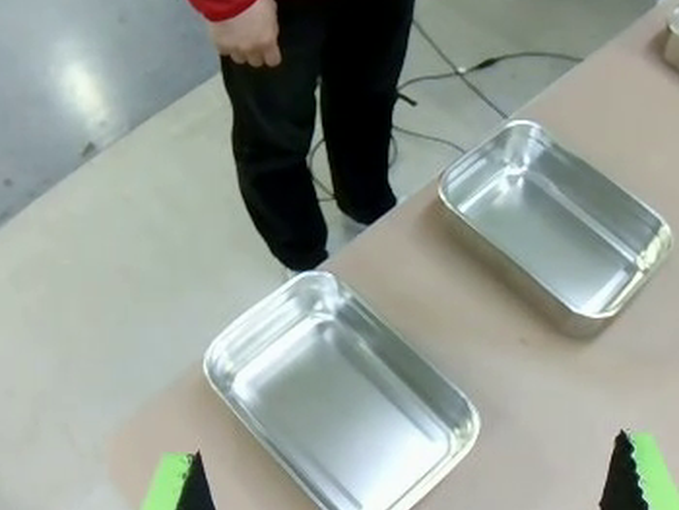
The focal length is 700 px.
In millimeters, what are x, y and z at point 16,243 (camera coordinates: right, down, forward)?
(-849, -35, 1723)

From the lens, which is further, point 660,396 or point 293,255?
point 293,255

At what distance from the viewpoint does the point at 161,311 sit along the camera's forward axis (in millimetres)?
1600

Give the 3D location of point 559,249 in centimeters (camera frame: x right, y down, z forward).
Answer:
(19.5, -0.6, 60.3)

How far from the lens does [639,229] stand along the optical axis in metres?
0.572

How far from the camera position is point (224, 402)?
19.16 inches

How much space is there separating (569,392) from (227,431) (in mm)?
270

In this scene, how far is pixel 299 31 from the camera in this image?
3.148 ft

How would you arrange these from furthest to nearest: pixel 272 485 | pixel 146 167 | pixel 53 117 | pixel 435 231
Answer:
1. pixel 53 117
2. pixel 146 167
3. pixel 435 231
4. pixel 272 485

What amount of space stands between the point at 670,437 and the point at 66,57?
6.873ft

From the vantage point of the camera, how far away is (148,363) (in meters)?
1.533

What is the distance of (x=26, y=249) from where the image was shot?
170.9 cm

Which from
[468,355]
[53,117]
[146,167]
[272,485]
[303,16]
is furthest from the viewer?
[53,117]

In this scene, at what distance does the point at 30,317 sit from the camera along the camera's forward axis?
5.271 ft

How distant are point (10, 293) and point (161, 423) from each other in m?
1.309

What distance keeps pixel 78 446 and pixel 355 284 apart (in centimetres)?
109.6

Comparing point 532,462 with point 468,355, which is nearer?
point 532,462

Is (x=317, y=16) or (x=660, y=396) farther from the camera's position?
(x=317, y=16)

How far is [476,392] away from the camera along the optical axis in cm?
53.7

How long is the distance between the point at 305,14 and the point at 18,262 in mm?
1141

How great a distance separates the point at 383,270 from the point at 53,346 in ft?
3.993

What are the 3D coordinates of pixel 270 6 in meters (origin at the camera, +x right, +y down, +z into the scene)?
(-0.086, -0.309, 0.839)

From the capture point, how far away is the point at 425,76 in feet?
6.342
